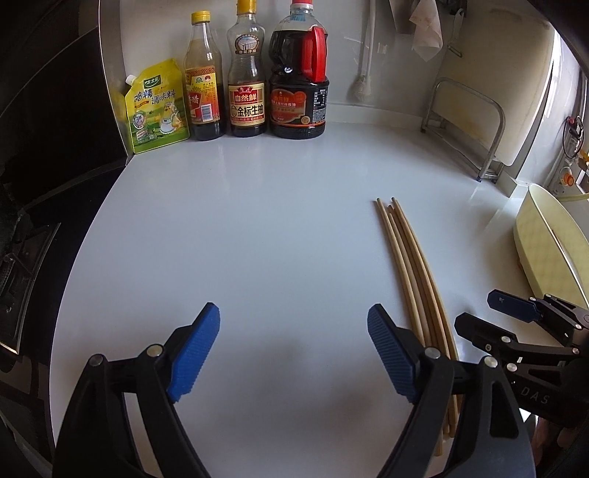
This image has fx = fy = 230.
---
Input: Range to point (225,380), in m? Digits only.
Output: 0.129
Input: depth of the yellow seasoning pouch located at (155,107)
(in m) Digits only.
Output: 0.304
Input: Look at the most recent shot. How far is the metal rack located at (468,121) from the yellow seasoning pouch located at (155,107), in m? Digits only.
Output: 0.622
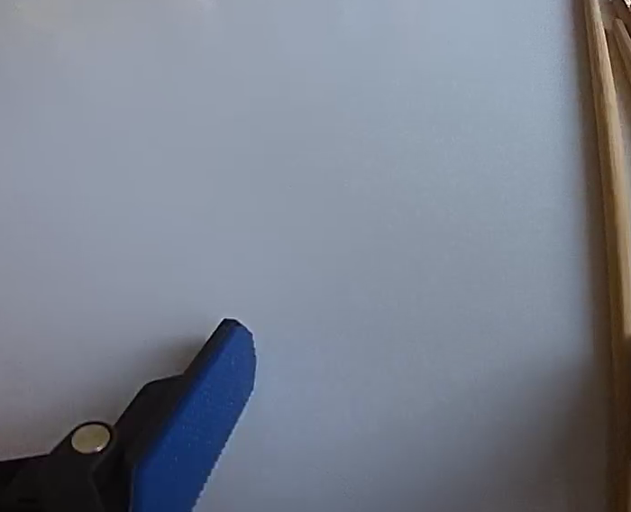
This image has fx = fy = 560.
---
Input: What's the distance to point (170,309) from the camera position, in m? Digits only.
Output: 0.143
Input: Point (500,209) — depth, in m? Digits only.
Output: 0.135
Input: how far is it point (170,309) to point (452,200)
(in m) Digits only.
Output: 0.079
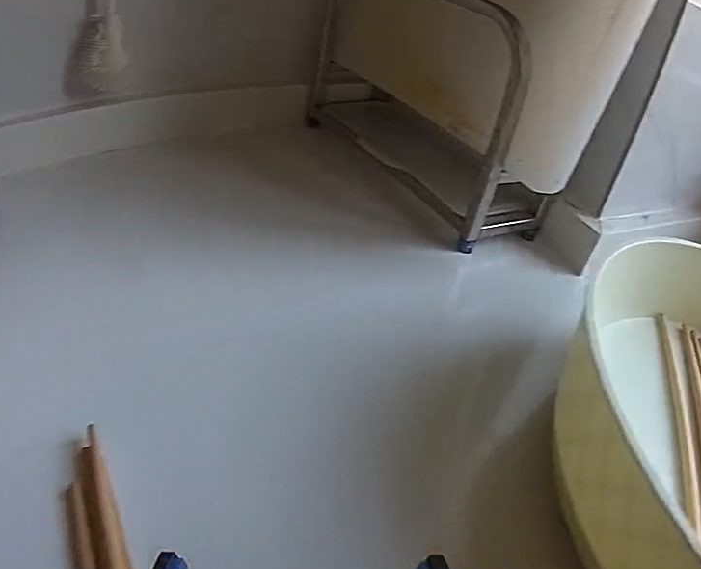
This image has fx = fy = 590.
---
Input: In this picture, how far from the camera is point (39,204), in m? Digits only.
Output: 0.375
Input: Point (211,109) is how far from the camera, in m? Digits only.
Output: 0.484
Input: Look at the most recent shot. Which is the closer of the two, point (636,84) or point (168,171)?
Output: point (636,84)
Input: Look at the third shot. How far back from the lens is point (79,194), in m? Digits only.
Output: 0.391
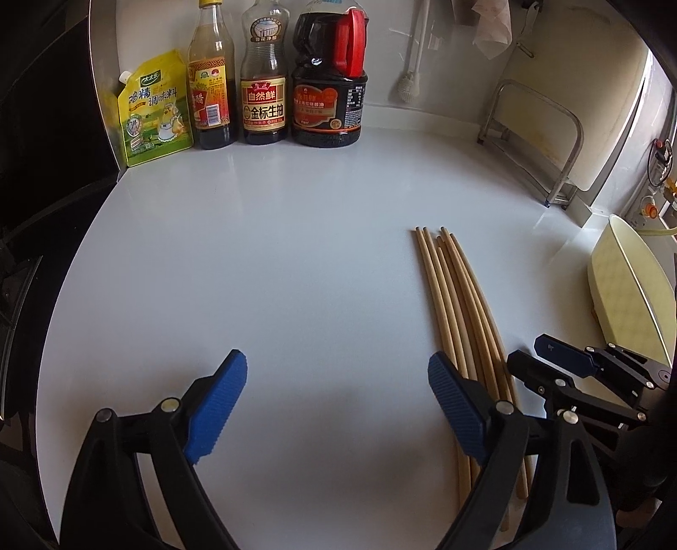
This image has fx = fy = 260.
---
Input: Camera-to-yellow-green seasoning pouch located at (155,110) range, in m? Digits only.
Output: 0.250
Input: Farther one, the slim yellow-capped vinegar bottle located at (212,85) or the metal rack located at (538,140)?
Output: metal rack
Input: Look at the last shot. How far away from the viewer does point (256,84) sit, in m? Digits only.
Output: 0.241
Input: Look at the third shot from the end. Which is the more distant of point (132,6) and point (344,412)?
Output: point (132,6)
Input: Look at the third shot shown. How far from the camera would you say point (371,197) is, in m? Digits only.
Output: 0.450
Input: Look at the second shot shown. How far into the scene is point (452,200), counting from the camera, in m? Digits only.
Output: 0.140
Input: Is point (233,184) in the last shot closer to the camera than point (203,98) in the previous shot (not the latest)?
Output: yes
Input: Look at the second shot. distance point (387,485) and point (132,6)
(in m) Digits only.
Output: 0.208
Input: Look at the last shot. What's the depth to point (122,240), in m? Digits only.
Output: 0.196
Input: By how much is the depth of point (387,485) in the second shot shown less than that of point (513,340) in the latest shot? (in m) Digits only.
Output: 0.055
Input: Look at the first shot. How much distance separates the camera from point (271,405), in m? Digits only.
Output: 0.120
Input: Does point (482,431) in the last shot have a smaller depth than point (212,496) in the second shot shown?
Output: yes
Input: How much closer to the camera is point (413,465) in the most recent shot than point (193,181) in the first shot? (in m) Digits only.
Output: 0.154
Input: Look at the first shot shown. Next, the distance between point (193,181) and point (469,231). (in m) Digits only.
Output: 0.373
